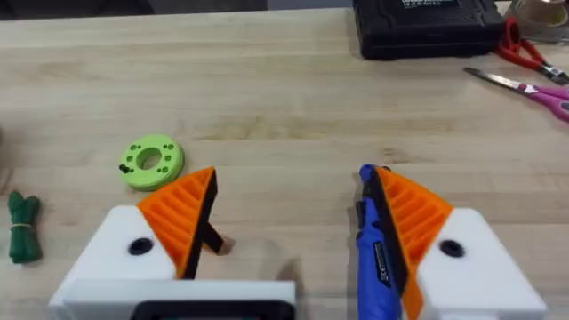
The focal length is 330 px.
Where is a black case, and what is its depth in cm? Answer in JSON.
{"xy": [407, 28], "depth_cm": 52.9}
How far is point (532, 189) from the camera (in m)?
0.441
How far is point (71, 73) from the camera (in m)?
0.606
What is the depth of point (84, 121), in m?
0.545
